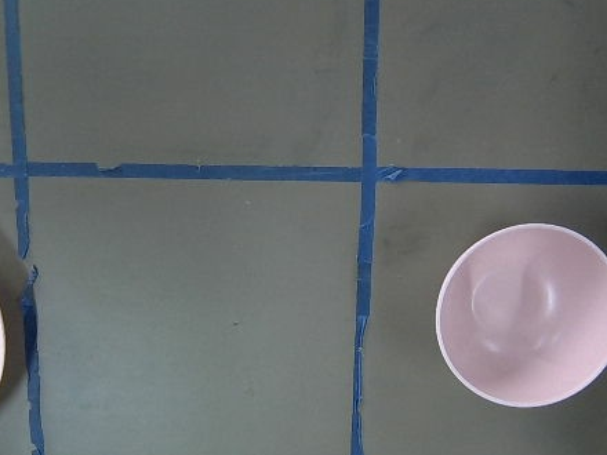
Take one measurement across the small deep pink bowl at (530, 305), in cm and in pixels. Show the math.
Actual size ≈ 12.1 cm
Edges: (530, 224), (530, 406)
Size in the image = 406 - 224 = 182 px
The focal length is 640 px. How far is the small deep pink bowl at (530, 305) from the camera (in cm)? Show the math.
Depth = focal length × actual size / size in the image = 640 × 12.1 / 182 = 42.5 cm
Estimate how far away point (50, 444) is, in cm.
48.3
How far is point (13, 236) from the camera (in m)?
0.452
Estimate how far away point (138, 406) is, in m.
0.476
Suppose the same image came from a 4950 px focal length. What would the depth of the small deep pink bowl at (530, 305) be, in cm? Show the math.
Depth = focal length × actual size / size in the image = 4950 × 12.1 / 182 = 329.1 cm
